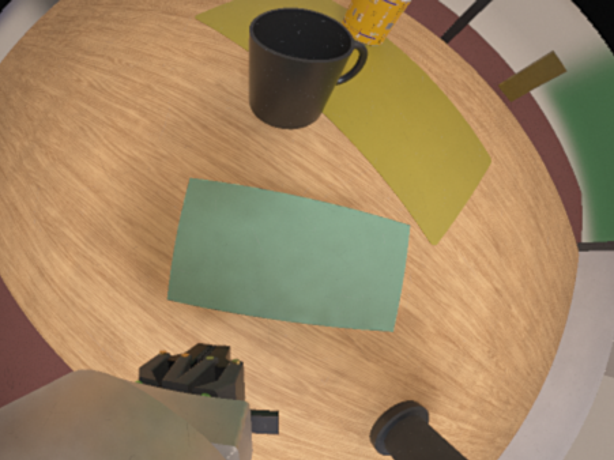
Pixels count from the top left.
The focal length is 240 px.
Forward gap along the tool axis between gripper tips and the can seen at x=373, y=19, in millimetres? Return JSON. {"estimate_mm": 33}
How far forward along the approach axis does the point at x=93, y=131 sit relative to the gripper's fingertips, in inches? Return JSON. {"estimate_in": 1.8}
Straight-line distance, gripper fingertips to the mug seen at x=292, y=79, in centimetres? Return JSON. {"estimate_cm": 22.0}
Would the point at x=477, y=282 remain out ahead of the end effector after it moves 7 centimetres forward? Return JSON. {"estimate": true}
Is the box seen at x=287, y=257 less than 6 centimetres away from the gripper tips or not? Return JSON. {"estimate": false}
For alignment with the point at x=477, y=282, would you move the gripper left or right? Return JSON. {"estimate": "right"}
